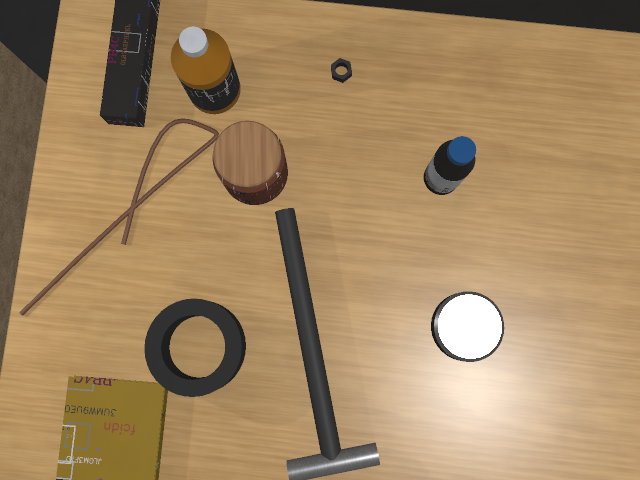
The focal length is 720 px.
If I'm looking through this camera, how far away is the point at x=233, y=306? about 913 mm
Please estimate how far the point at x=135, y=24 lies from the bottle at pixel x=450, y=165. about 438 mm
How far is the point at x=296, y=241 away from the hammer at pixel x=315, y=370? about 159 mm
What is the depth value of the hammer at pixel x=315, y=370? about 877 mm
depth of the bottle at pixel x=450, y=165 about 813 mm
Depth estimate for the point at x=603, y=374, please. about 900 mm
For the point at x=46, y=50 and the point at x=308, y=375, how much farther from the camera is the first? about 898 mm
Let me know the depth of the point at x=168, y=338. about 893 mm
